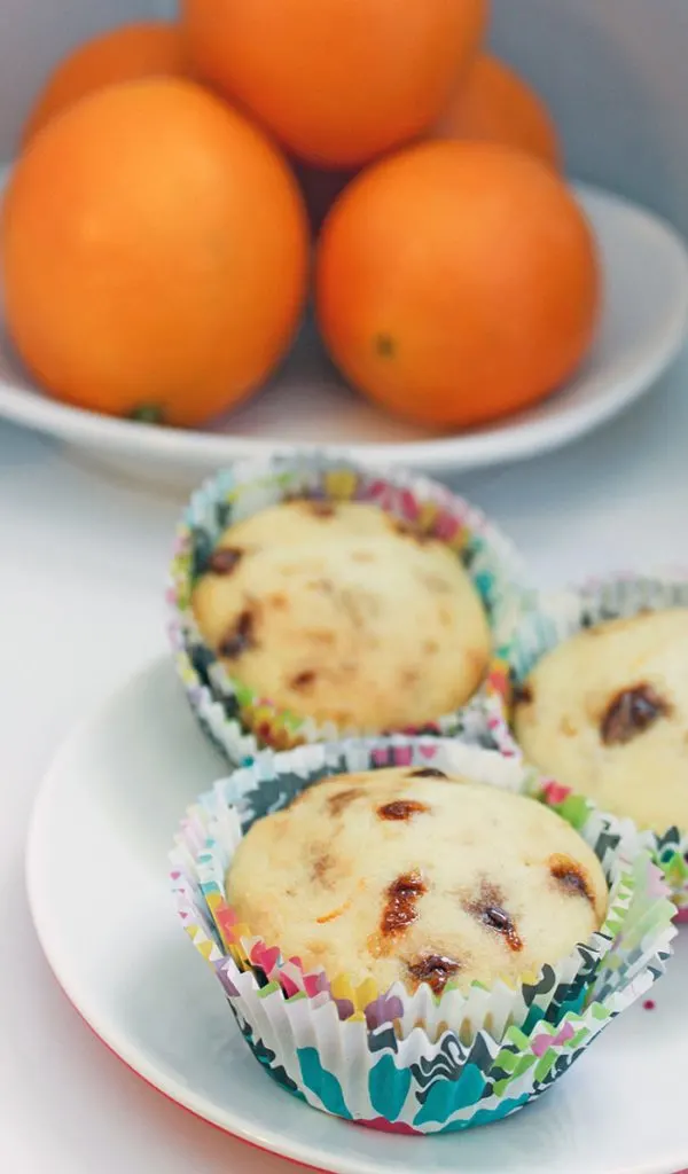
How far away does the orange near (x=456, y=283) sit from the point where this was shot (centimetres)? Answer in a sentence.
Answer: The distance between the lens and the orange near (x=456, y=283) is 46 centimeters.
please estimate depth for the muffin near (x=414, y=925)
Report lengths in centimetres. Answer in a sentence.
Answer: The distance between the camera and the muffin near (x=414, y=925) comes out to 33 centimeters.
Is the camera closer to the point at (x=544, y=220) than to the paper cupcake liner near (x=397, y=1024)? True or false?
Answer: False.
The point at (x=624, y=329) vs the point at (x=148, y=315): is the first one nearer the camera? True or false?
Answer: False.
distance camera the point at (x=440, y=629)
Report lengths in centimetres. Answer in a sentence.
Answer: From the lens, the point at (x=440, y=629) is about 41 centimeters away.
